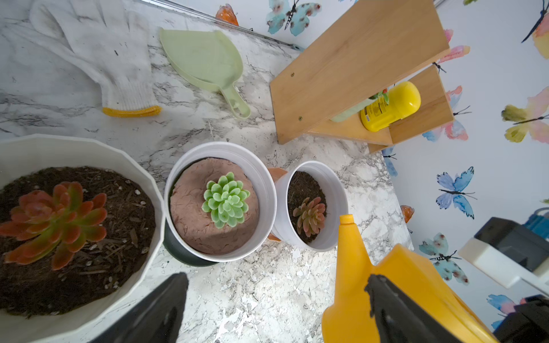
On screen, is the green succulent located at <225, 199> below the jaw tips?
no
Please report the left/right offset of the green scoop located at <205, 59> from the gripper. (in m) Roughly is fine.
left 0.14
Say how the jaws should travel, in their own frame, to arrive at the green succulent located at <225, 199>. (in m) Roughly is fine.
left 0.06, then down 0.04, then forward 0.13
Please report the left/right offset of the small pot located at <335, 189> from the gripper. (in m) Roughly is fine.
right 0.10
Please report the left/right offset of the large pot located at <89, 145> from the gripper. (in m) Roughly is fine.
left 0.16
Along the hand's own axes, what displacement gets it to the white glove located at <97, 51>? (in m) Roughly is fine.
left 0.26, then up 0.11, then forward 0.26
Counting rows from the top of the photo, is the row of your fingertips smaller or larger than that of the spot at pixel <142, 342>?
smaller
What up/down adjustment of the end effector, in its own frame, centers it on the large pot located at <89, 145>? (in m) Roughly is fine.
up 0.04
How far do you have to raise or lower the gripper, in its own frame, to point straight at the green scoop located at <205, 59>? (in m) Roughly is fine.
up 0.11
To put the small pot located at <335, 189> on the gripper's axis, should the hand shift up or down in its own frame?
down
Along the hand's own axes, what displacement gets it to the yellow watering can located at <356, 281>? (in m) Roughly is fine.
right 0.08, then down 0.09, then forward 0.07
